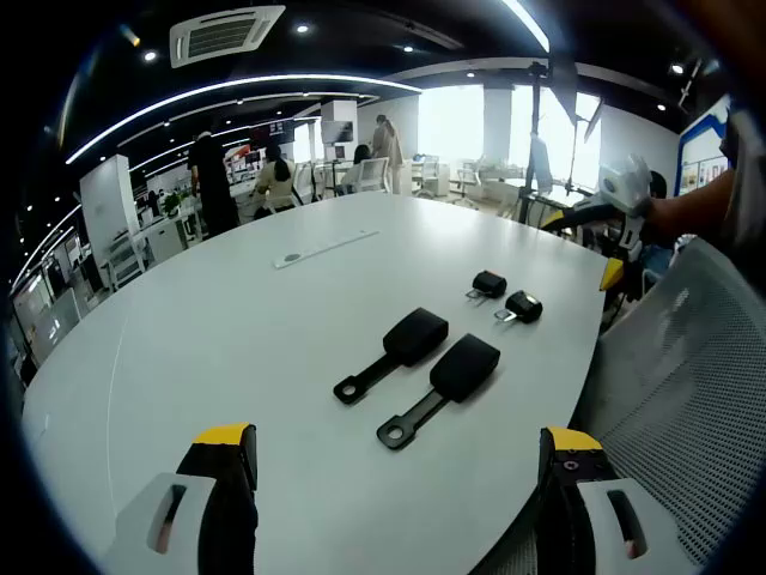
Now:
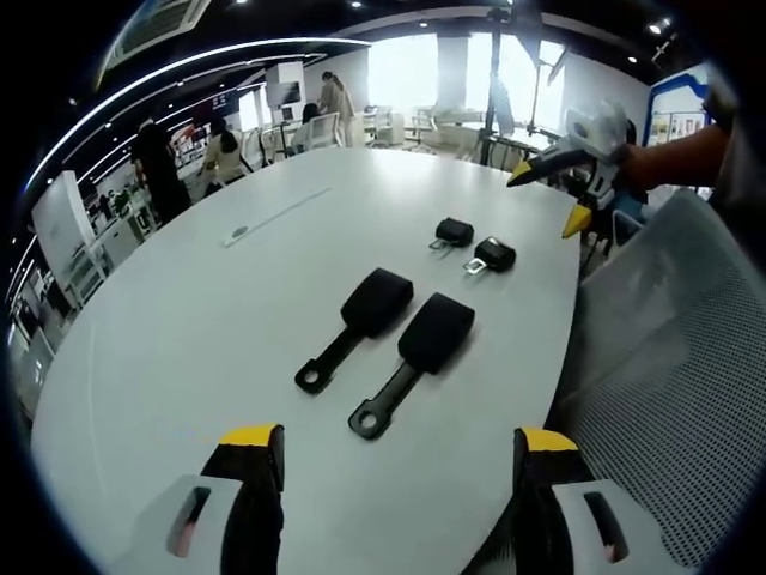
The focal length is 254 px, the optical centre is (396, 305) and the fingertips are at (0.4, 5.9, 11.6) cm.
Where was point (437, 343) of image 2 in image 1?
[464, 376]
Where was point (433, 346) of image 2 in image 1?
[461, 378]
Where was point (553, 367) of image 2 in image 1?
[568, 402]
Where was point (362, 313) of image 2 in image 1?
[401, 343]
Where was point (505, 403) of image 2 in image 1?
[522, 431]
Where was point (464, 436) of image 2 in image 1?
[481, 457]
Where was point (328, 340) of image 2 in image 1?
[368, 362]
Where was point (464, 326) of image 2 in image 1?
[491, 364]
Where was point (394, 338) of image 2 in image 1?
[427, 368]
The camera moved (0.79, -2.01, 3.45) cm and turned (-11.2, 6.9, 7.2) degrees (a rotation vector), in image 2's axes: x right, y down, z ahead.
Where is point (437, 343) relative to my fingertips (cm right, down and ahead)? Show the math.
Same point in image 1: (464, 376)
Lens distortion: too large to triangulate
Depth ≈ 21.8 cm
Right of the camera = (x - centre x) * depth / focal length = (437 - 396) * 21.8 / 254 = 3.5 cm
Down from the camera = (y - centre y) * depth / focal length = (343 - 305) * 21.8 / 254 = 3.3 cm
From the fingertips = (right, down, depth) - fingertips = (3.5, 3.3, 21.8) - (0.4, 5.9, 11.6) = (3.1, -2.6, 10.2) cm
Would the fingertips close on that exact spot? no
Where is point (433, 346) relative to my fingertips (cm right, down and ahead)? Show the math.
Same point in image 1: (461, 378)
Lens distortion: small
With the camera's turn undone = (461, 378) rotated by (11.2, -6.9, -7.2) degrees = (433, 319)
Parallax in y = 319 - 346 = -27 px
Pixels from centre = 319 - 305 = 14 px
Depth = (focal length * move down - pixels from centre * move ahead) / parallax = (254 * (-2.01) - 14 * 3.45) / (-27) = (-510.54 - 48.3) / (-27) = -558.84 / (-27) = 20.7 cm
Right of the camera = (x - centre x) * depth / focal length = (433 - 396) * 20.7 / 254 = 3.0 cm
Down from the camera = (y - centre y) * depth / focal length = (346 - 305) * 20.7 / 254 = 3.3 cm
From the fingertips = (right, down, depth) - fingertips = (3.0, 3.3, 20.7) - (0.4, 5.9, 11.6) = (2.6, -2.6, 9.1) cm
Would the fingertips close on that exact spot? no
